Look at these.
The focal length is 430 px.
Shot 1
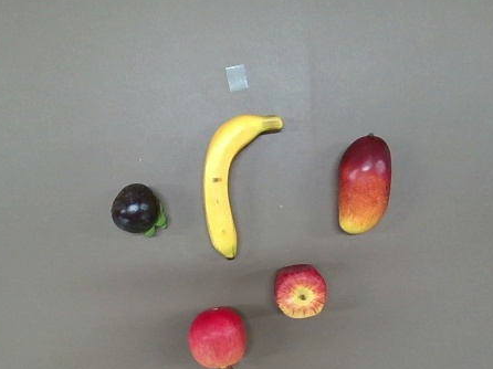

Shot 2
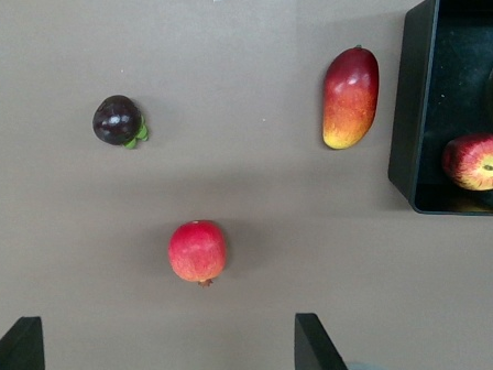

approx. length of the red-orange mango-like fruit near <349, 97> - 11.8 centimetres.
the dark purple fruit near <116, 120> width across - 5.6 centimetres.
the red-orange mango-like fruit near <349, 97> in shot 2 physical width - 6.2 centimetres.
